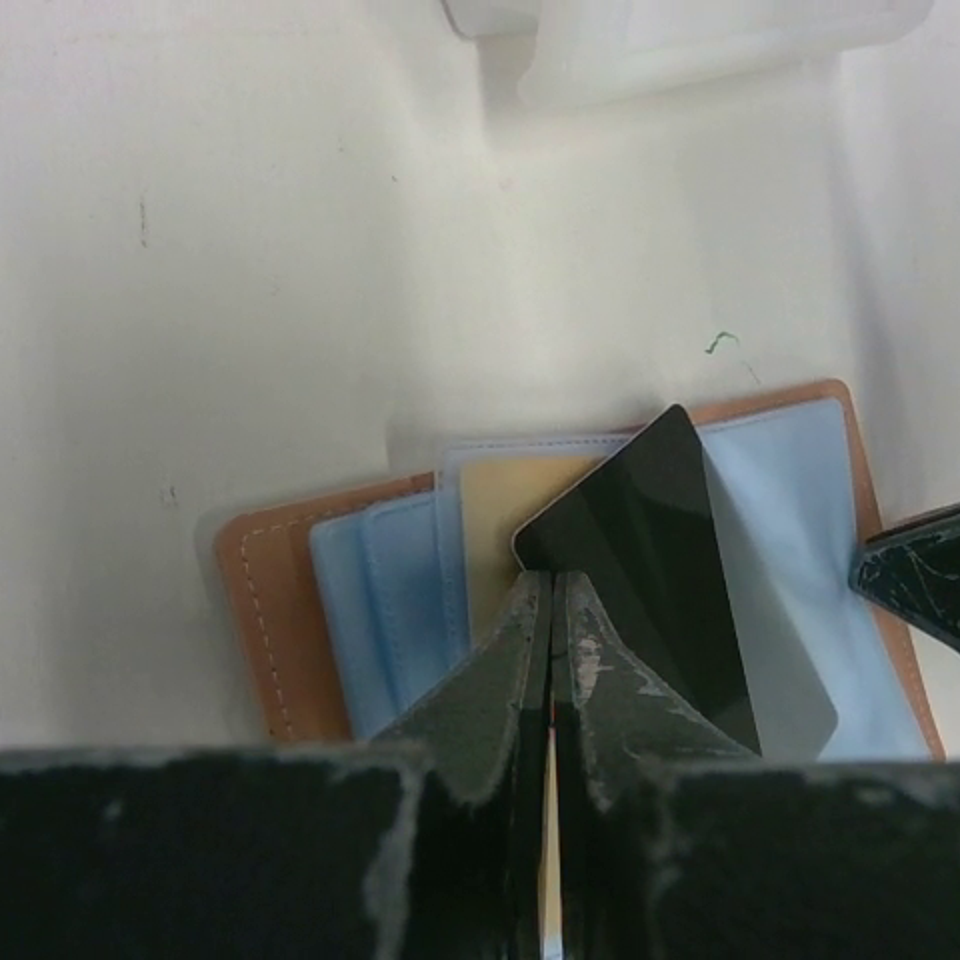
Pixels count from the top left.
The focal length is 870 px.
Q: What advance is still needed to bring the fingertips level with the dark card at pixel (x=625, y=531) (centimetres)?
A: 2.1 centimetres
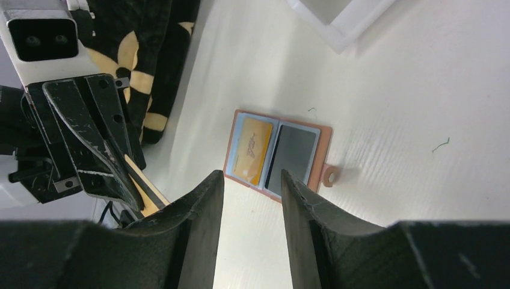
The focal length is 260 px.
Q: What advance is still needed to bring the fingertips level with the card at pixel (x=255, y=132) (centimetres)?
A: 16.1 centimetres
